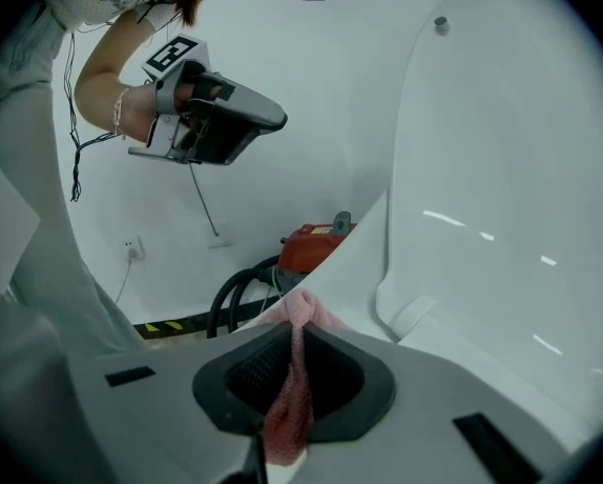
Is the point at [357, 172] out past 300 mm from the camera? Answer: Yep
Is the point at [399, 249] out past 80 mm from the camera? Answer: Yep
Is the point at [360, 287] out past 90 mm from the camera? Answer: Yep
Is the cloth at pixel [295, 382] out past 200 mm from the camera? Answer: Nope
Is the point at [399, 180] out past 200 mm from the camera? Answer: Nope
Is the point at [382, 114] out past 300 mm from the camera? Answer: Yep
